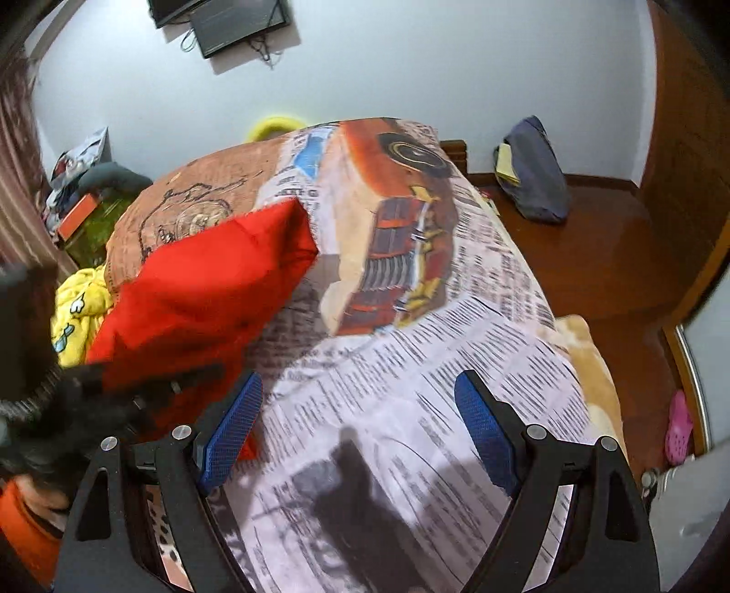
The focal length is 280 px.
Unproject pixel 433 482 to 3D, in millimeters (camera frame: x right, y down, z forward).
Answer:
(48, 113, 143)

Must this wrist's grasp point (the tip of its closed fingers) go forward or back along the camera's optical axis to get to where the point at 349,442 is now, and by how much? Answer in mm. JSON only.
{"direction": "forward", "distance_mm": 49}

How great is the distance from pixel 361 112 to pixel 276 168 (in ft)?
2.706

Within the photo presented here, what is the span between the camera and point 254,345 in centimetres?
24.1

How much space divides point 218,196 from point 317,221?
27.4 cm

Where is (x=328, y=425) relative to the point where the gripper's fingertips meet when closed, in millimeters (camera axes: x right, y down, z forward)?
(-21, 53, 58)

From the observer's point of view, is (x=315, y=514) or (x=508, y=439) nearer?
(x=508, y=439)

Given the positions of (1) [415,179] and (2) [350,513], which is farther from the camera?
(1) [415,179]

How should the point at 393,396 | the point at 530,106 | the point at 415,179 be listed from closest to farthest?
1. the point at 393,396
2. the point at 415,179
3. the point at 530,106

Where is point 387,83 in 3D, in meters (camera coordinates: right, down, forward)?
(0.130, -0.916, 0.922)

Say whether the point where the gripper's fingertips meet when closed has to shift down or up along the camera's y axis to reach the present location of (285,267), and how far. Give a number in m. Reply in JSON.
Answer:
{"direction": "up", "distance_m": 0.066}

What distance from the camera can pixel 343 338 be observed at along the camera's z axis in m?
0.232

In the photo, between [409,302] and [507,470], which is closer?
[507,470]

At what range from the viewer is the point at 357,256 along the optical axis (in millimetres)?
348

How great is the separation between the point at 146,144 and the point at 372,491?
176.4 centimetres

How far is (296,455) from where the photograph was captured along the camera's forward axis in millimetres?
177

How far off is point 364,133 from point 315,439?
0.521m

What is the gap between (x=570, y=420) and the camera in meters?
0.147

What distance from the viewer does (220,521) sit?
0.478 ft

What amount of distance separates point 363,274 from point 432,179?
23.0 cm

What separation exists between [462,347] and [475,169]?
1331 mm

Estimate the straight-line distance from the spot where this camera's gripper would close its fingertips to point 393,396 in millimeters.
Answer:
76

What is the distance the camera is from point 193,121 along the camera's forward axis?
999 mm

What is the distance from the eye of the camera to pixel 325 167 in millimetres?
412

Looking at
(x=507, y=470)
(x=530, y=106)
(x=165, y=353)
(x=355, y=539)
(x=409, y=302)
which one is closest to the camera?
(x=507, y=470)

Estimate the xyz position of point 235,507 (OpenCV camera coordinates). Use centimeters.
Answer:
(-9.1, 15.5, 15.4)

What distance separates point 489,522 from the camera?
113 millimetres
